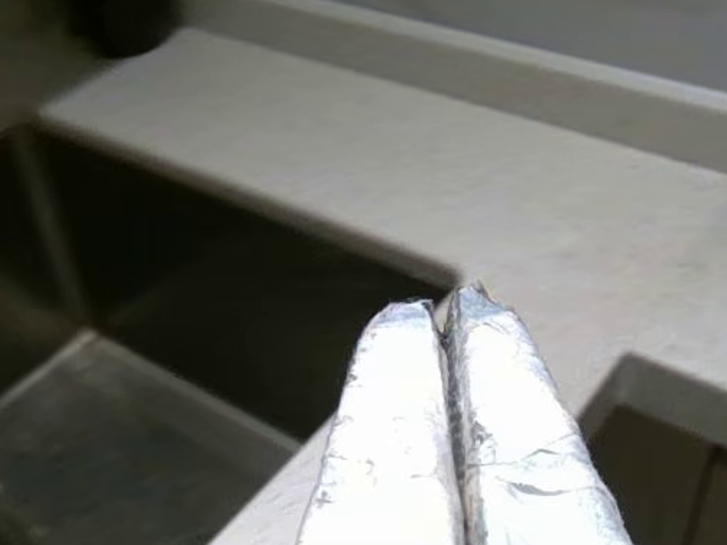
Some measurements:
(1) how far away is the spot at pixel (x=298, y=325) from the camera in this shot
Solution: 64.5 centimetres
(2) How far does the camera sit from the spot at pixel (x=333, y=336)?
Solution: 62.7 centimetres
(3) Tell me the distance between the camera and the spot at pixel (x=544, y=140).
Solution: 63.0 centimetres
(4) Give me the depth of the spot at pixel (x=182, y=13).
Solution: 80.0 centimetres
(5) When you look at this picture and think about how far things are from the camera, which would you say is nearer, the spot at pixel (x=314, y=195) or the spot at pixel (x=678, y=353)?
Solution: the spot at pixel (x=678, y=353)
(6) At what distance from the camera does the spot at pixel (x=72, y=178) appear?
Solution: 70.1 centimetres
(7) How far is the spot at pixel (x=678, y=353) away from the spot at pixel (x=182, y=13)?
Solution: 51.5 centimetres
